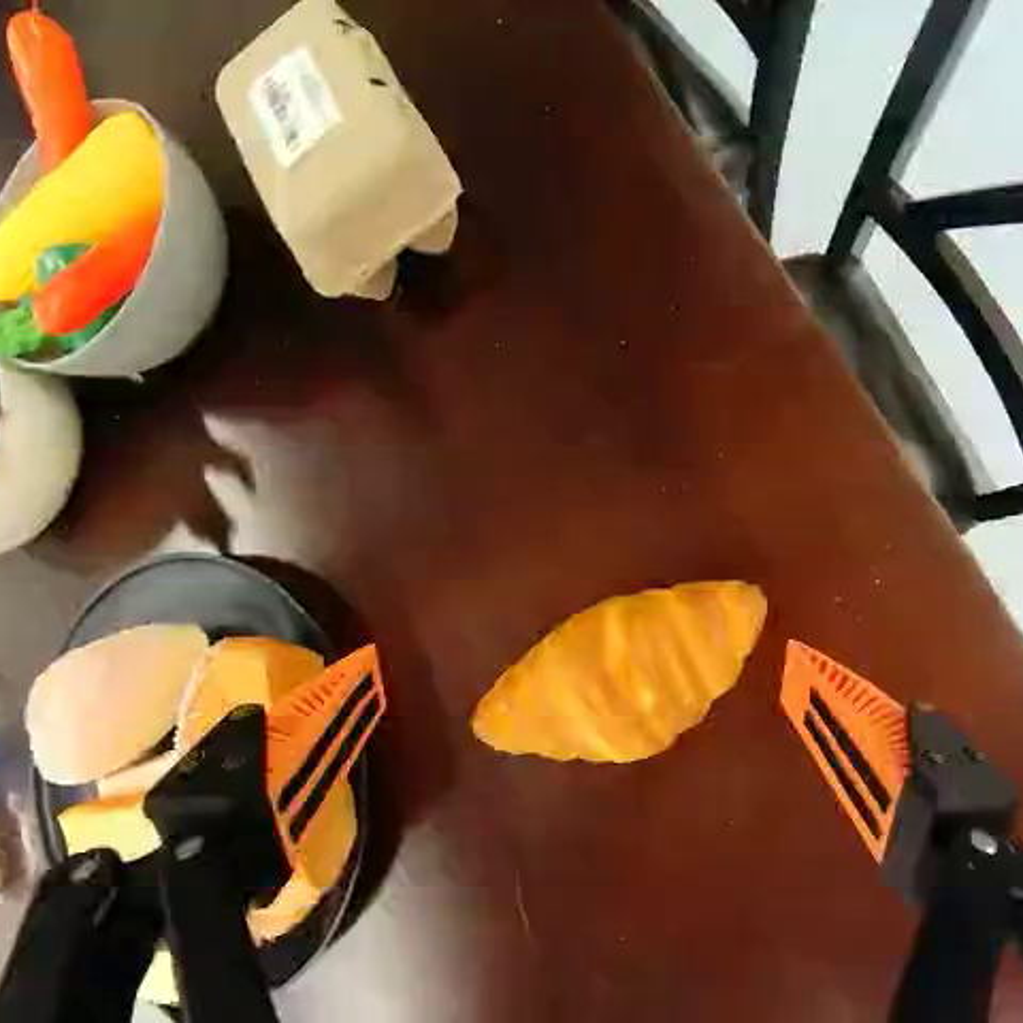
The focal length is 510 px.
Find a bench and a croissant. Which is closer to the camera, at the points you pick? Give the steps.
Bench: at (585, 448), depth ≈ 27.0 cm
Croissant: at (621, 676), depth ≈ 20.9 cm
Comparison: 20.9 < 27.0
Answer: croissant
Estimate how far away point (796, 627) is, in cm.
23.6
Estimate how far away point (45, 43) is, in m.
0.260
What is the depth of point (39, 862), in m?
0.344
